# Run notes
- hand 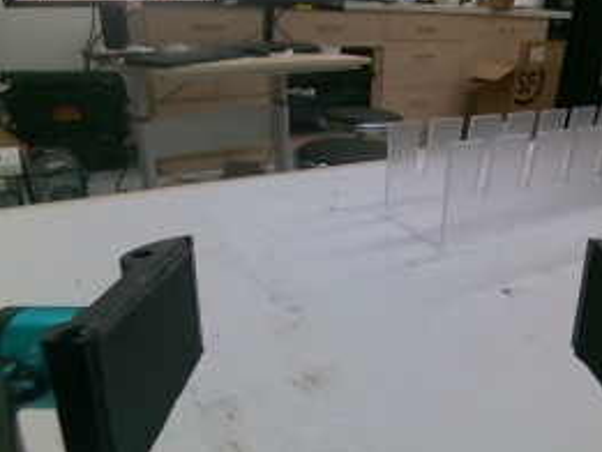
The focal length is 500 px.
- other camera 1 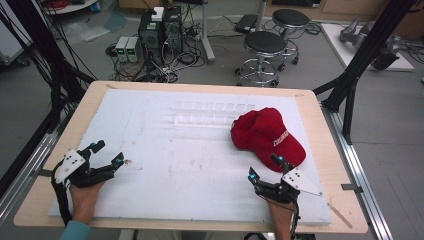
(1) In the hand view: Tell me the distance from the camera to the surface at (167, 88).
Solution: Roughly 227.9 cm
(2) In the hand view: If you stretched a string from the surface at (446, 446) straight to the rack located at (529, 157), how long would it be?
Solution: Roughly 22.1 cm
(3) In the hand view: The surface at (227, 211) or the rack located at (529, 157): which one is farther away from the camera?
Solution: The surface at (227, 211)
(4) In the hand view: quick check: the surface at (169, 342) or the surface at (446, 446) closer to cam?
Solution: The surface at (169, 342)
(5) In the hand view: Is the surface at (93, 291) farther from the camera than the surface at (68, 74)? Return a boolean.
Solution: False
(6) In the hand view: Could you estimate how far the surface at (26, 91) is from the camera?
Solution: Roughly 239.1 cm
